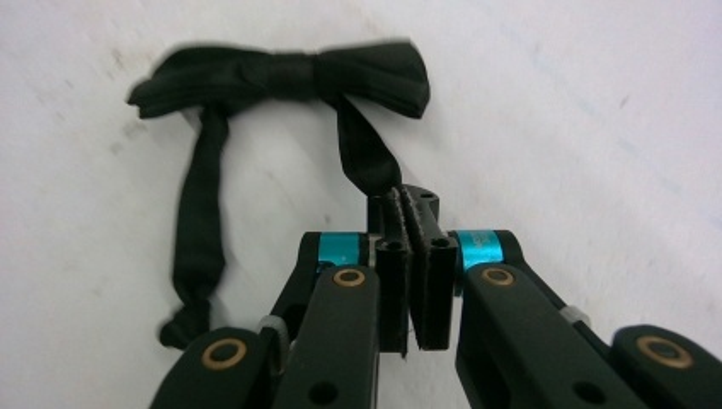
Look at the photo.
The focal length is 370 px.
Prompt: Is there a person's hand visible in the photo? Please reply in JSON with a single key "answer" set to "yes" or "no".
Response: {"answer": "no"}

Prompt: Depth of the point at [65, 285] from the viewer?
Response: Approximately 128 millimetres.

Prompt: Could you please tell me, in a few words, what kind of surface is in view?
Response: A plain white surface

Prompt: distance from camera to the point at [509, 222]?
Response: 129 millimetres.

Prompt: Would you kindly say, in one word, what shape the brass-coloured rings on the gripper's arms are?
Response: Round

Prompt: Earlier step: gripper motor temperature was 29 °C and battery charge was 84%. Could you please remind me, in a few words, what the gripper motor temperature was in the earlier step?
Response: It was 29 °C

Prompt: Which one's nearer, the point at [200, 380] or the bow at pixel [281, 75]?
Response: The point at [200, 380] sits closer.

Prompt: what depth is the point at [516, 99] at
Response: Its depth is about 140 millimetres.

